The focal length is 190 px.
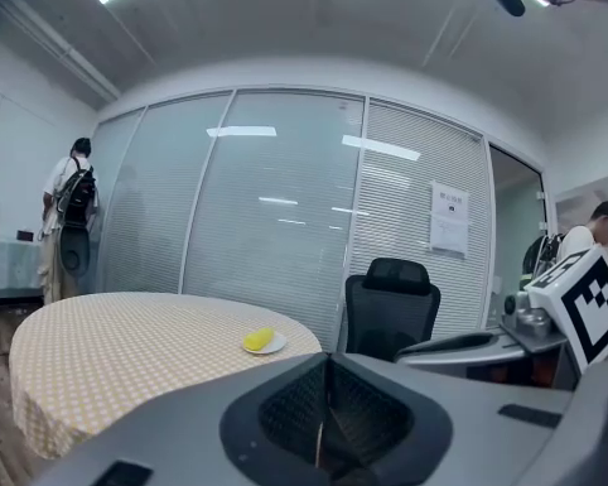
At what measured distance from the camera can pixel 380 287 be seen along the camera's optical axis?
0.910 m

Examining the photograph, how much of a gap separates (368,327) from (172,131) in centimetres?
210.6

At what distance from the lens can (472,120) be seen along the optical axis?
48.51 inches

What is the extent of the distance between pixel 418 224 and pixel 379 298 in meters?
0.604

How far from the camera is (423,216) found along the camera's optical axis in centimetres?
114.1

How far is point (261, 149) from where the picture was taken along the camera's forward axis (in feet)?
4.220

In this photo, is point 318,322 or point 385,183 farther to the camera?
point 385,183

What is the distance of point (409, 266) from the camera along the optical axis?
2.889 feet

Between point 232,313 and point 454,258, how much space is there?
1.406m

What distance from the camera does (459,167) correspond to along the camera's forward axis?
3.869 ft

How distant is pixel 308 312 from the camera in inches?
43.32

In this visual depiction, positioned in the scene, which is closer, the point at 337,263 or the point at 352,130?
the point at 337,263

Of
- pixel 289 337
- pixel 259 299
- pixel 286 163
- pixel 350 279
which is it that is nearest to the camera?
pixel 289 337

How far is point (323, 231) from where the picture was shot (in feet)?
3.835

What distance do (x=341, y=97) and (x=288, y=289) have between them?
151.0 cm

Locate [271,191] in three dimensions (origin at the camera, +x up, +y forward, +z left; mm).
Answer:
(339, 1231, 211)

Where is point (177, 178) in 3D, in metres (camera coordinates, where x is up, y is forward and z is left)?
(0.502, 1.307, 0.966)
